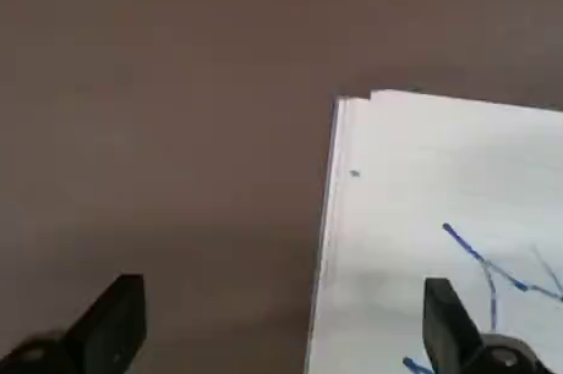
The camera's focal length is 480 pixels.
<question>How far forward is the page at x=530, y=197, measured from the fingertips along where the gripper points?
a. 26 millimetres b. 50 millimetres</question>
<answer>b</answer>
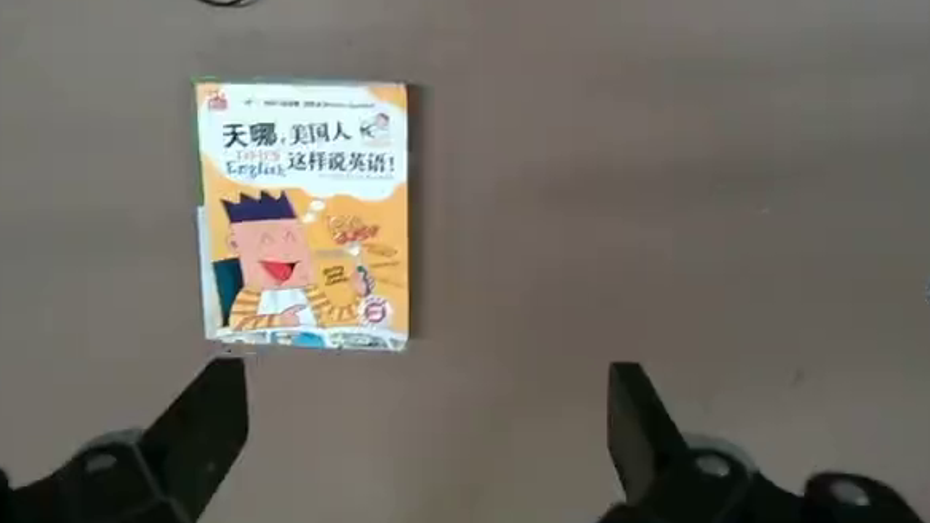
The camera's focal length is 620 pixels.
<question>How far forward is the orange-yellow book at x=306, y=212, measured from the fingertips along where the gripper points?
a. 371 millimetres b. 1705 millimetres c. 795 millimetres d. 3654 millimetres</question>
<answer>a</answer>
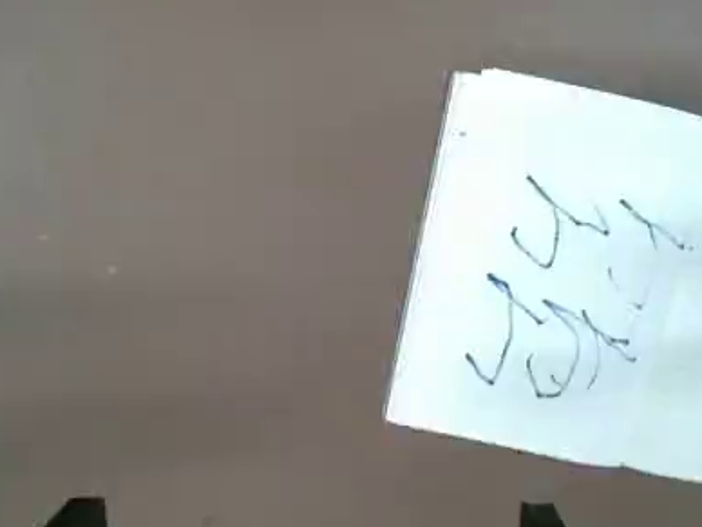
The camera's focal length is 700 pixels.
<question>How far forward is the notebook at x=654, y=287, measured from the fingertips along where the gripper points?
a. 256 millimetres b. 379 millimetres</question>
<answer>a</answer>
